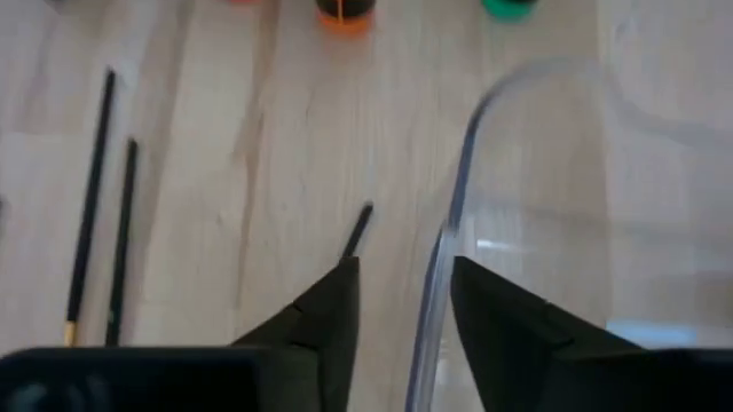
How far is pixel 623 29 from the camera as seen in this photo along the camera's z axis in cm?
21.6

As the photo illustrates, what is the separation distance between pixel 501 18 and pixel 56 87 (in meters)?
0.25

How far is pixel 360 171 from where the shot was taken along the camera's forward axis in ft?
0.63

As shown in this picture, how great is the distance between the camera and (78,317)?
173 mm

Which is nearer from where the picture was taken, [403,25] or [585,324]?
[585,324]

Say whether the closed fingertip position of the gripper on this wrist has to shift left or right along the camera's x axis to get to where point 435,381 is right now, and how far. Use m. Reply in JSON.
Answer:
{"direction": "right", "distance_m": 0.021}

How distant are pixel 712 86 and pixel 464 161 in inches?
6.06

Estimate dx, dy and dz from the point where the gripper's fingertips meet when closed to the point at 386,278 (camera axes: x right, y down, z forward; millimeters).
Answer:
(-1, 15, 74)

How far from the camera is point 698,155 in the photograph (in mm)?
203

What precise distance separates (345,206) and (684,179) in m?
0.18

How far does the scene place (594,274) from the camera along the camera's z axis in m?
0.19

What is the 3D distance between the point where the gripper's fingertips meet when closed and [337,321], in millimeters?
43

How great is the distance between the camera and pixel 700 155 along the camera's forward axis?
20.3 centimetres

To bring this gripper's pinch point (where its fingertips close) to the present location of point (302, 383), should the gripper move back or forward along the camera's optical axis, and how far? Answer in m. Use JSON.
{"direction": "back", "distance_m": 0.059}

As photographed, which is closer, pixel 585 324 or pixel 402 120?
pixel 585 324

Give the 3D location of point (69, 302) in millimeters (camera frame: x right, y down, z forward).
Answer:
(-140, 44, 173)

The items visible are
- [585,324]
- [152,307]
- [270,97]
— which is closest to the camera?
[585,324]

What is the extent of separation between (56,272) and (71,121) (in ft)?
0.25

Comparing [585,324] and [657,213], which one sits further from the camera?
[657,213]

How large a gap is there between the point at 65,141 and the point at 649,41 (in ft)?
1.07

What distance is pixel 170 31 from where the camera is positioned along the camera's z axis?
203 millimetres

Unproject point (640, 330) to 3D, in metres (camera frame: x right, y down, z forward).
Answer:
(0.136, 0.060, 0.184)

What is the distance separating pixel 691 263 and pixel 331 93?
0.683 ft

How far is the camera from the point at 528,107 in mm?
204

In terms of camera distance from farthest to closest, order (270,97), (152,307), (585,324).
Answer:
(270,97)
(152,307)
(585,324)

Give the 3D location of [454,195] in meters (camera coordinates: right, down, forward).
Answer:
(0.044, -0.008, 0.193)

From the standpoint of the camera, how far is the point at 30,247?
7.02 inches
